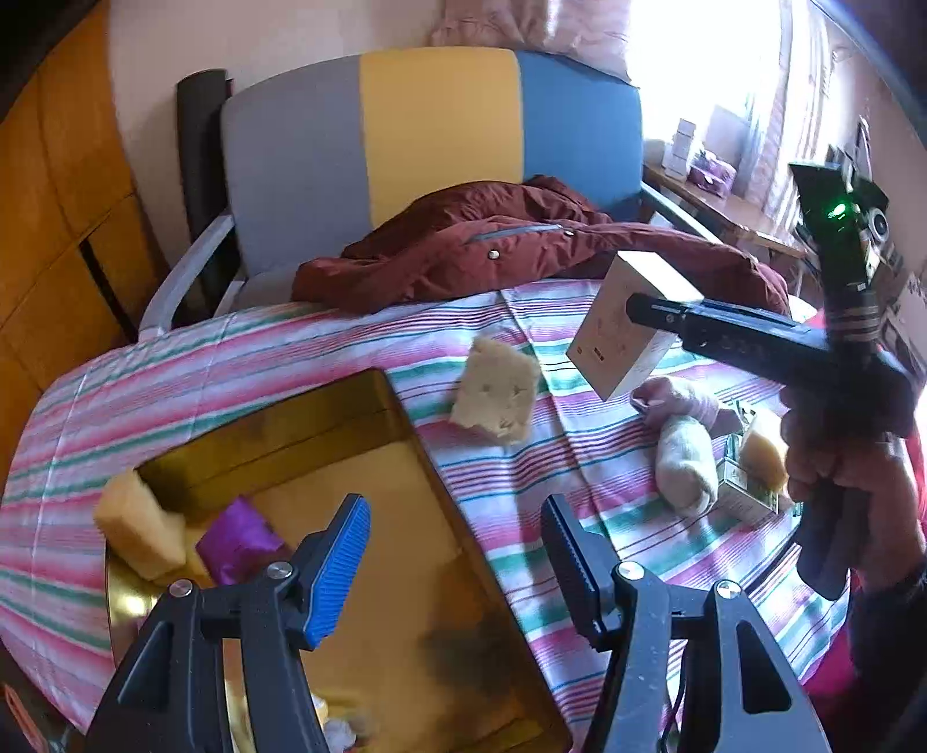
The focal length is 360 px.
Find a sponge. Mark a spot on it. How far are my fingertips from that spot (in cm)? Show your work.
Where the fingertips would meet: pixel (454, 497), depth ≈ 13.1 cm
Sponge: pixel (497, 390), depth ≈ 25.9 cm
Forward = object depth - fingertip depth = 25.9 - 13.1 = 12.8 cm
Right of the fingertips ≈ 3.1 cm
Down from the fingertips ≈ -4.5 cm
Straight-line distance = √(forward² + right² + down²) = √(12.8² + 3.1² + (-4.5)²) = 13.9 cm
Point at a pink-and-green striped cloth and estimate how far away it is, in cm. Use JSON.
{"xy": [175, 406], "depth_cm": 30.2}
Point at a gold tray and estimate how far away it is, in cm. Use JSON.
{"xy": [426, 649], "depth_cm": 18.5}
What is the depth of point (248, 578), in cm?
19.0
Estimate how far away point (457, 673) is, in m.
0.17
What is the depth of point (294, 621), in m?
0.06
